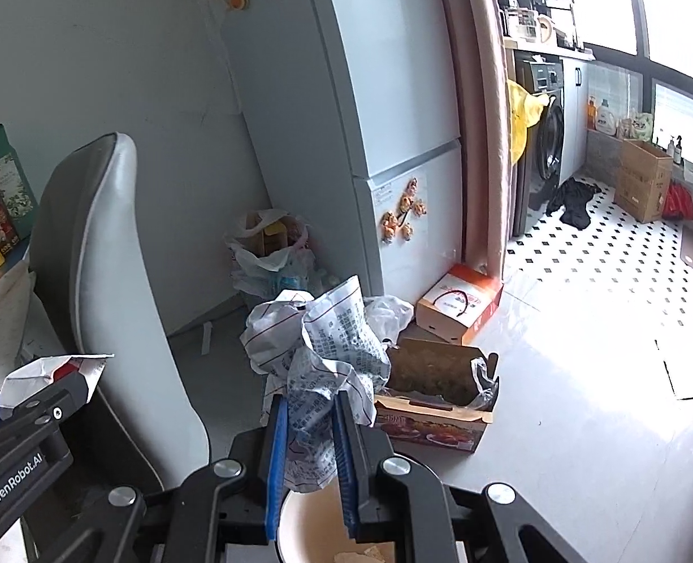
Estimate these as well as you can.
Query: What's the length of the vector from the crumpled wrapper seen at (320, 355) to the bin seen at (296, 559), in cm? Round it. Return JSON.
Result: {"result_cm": 45}
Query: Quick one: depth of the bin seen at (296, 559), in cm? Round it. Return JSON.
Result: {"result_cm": 38}
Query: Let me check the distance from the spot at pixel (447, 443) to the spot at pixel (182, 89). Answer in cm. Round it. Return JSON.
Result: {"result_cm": 129}
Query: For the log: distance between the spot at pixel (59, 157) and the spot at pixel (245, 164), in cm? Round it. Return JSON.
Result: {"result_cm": 64}
